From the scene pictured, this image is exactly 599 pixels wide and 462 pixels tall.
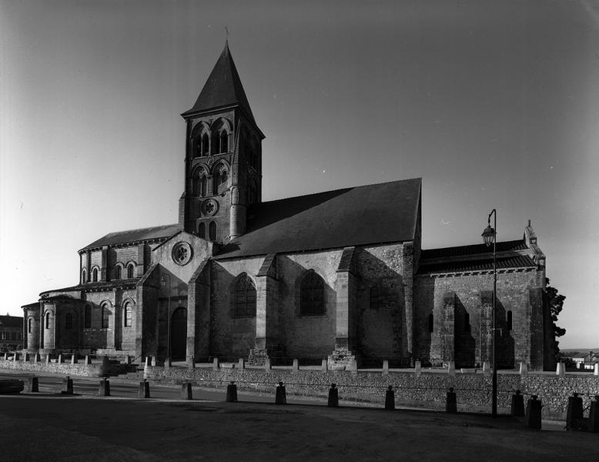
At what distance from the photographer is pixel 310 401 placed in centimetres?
2181

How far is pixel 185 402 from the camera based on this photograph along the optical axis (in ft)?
53.7

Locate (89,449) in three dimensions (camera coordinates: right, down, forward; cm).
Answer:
(-375, 390, 856)

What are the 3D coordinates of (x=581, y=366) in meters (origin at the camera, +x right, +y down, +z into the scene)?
(19.40, 9.34, 32.97)

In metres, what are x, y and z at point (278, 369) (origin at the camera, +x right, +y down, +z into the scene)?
(-1.10, 7.20, 24.86)

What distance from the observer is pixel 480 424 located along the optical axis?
41.3 ft

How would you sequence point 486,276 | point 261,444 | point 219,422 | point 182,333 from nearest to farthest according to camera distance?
point 261,444
point 219,422
point 486,276
point 182,333

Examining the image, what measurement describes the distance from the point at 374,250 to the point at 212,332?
40.6 ft

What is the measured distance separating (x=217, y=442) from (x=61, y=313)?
3680 cm

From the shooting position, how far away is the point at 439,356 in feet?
86.5

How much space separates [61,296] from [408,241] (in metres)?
30.7

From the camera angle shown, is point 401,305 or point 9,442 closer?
point 9,442

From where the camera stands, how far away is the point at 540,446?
9.30 meters

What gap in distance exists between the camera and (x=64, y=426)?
10.9 m

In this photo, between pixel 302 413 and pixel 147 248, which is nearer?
pixel 302 413

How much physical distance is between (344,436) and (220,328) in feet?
76.3

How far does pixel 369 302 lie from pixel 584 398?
12116 millimetres

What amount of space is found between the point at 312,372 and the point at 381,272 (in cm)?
786

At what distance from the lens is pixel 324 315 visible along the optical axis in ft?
96.6

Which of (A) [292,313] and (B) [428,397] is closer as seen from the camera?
(B) [428,397]

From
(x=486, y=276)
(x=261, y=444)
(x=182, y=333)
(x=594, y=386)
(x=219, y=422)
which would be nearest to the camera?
(x=261, y=444)

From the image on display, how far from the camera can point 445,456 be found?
8.27 meters

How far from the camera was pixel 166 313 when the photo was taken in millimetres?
34750
